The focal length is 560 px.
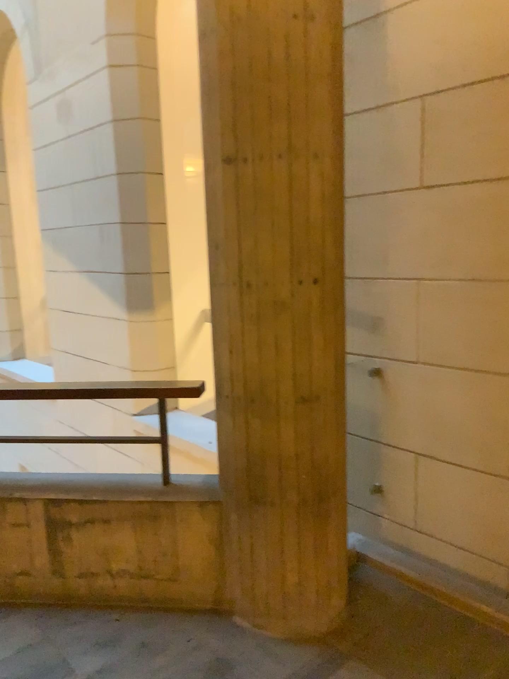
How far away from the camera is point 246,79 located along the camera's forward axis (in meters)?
1.87

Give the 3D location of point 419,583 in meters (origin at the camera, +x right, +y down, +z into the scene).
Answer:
(0.70, 1.07, 2.39)

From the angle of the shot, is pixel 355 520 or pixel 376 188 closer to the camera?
pixel 376 188

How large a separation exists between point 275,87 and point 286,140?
172 millimetres

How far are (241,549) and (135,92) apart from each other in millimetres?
3543

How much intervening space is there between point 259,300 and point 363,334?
0.99 meters

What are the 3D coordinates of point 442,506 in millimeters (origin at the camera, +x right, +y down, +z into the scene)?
(868, 800, 2578)

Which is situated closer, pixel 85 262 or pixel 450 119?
pixel 450 119

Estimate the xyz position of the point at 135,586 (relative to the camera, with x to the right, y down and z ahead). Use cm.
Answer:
(-50, 108, 239)

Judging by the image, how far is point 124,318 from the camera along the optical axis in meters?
4.60

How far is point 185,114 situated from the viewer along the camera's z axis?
4.55 m

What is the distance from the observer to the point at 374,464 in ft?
9.42

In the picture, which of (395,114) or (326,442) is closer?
(326,442)

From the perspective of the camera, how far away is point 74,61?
15.4ft

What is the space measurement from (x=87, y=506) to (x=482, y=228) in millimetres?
1991

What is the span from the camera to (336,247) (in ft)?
6.73

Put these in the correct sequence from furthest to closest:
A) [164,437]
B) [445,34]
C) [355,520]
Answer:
[355,520]
[164,437]
[445,34]

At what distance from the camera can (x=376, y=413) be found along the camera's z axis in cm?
281

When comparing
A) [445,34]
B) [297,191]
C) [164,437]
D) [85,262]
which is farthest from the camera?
[85,262]

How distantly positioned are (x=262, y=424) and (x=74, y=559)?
1.08 meters

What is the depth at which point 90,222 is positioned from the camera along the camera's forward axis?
4.84 meters

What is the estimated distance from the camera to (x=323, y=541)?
2.18 meters

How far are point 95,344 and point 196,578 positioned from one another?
9.79ft
